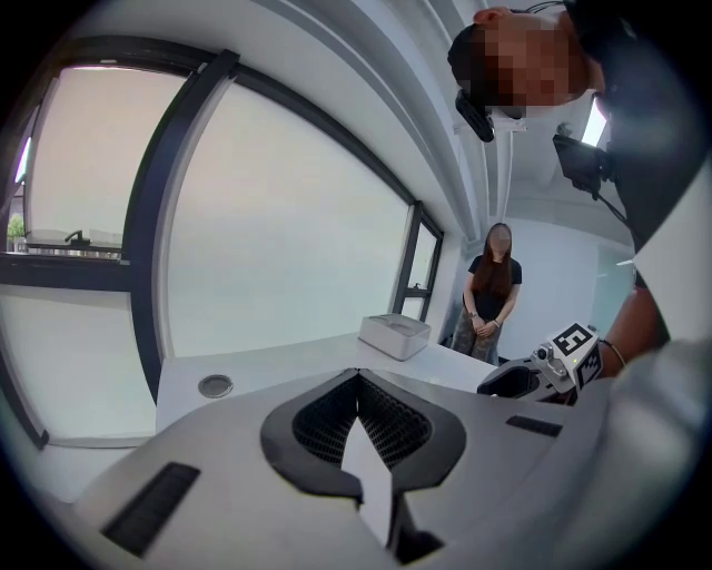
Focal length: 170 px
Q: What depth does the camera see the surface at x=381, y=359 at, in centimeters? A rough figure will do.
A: ~51 cm
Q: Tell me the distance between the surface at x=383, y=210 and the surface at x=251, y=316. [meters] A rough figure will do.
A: ~1.09 m
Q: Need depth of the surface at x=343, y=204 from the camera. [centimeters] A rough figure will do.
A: ~91 cm
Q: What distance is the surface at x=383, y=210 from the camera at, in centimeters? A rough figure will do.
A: ~118 cm
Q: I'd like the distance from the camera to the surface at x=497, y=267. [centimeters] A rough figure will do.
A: ~106 cm
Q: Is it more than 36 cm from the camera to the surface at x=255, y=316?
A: yep
